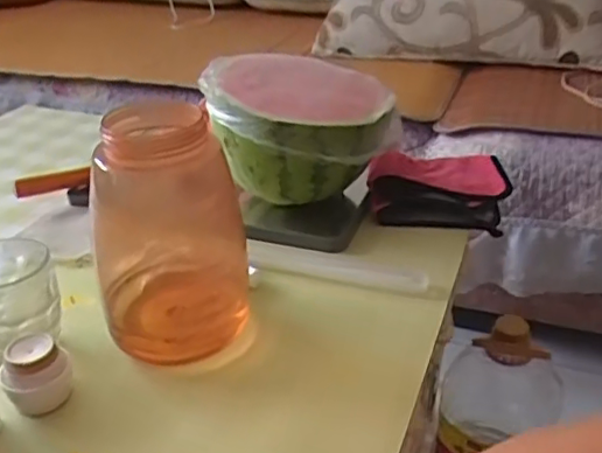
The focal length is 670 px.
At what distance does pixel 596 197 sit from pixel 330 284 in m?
0.633

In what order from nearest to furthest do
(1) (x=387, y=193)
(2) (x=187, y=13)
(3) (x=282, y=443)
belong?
(3) (x=282, y=443)
(1) (x=387, y=193)
(2) (x=187, y=13)

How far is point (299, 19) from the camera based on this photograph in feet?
6.072

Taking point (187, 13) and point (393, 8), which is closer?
point (393, 8)

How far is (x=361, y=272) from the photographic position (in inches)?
25.19

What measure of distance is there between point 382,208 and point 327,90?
14.5cm

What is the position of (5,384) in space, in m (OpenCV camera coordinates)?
(-0.220, 0.118, 0.492)

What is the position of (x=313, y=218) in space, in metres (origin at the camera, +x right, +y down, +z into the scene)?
(0.014, -0.008, 0.742)

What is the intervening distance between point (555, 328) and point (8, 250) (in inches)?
39.00

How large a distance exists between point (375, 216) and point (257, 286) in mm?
162

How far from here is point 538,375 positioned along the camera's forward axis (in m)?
0.900

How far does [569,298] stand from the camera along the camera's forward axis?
1.177 meters

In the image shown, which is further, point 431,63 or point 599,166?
point 431,63

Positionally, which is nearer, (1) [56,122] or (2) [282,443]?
(2) [282,443]

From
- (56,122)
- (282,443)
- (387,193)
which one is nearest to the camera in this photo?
(282,443)

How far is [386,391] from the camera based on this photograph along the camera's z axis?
0.551 m

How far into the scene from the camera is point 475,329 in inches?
51.84

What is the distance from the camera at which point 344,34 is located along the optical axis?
1.406 metres

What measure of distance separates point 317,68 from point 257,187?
158 millimetres

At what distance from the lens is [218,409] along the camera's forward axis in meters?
0.535

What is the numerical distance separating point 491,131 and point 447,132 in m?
0.080

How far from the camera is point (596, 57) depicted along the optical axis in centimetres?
143.3

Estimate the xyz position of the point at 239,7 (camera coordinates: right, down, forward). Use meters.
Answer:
(-0.174, -0.622, 1.888)
